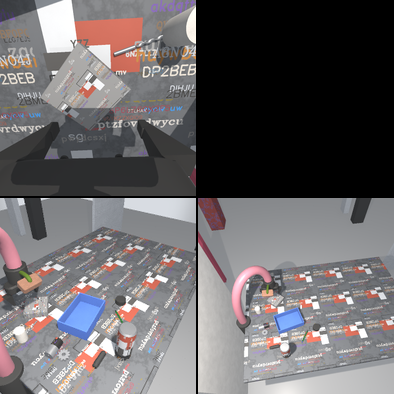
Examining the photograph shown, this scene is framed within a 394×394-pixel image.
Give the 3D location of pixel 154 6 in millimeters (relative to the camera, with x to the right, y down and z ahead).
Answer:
(70, -112, 128)

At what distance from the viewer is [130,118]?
191 mm

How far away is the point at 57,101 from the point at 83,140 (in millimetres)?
103

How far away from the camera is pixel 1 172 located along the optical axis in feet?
0.198

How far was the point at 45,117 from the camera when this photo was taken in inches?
7.93

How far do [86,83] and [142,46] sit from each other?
94mm

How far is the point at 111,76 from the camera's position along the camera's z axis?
13.8cm

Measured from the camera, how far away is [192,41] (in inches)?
3.88

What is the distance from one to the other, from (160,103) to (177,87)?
0.036 metres

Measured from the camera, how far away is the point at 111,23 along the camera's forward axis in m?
0.139

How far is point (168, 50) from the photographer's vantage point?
145 millimetres

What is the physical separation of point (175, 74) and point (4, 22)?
24.6 cm

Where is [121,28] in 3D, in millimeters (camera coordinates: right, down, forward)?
(32, -91, 140)

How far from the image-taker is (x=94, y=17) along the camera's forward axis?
0.455 ft

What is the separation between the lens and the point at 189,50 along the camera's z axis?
14.3 centimetres

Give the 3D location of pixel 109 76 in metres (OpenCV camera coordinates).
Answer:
(0.015, -0.028, 0.138)
